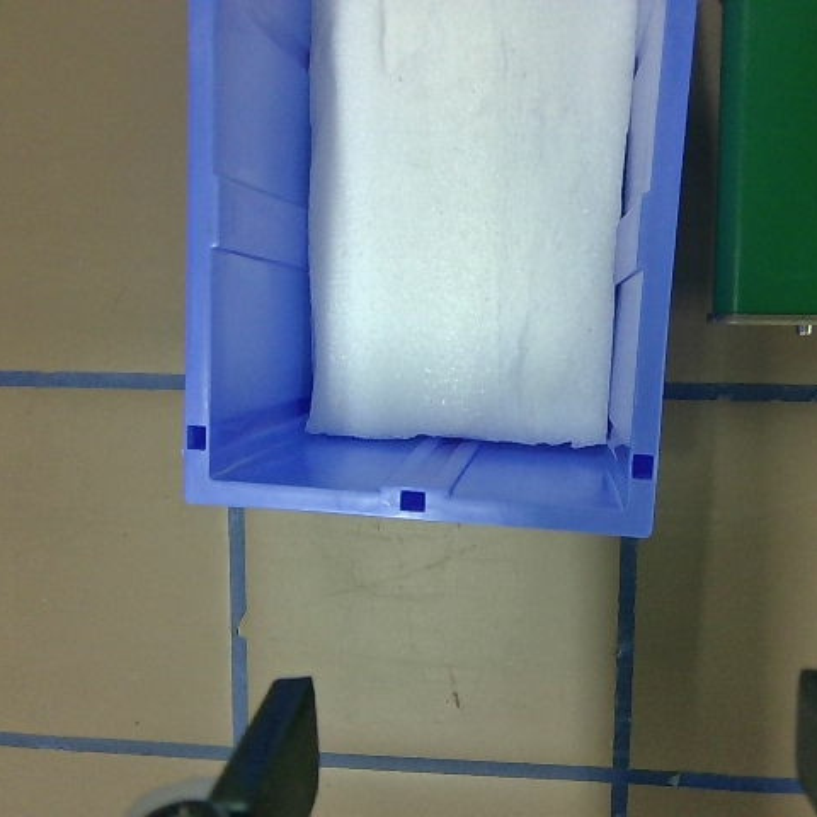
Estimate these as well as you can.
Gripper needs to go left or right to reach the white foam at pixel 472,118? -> Left
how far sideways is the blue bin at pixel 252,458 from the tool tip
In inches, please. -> Left: 5.0 inches
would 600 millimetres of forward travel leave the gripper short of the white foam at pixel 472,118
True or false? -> False
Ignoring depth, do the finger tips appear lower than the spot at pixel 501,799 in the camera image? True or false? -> False
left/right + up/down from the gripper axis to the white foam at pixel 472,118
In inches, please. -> Left: 0.9 inches / up: 7.2 inches
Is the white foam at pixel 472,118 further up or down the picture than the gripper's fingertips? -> Up
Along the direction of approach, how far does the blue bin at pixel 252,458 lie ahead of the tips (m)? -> 0.218 metres
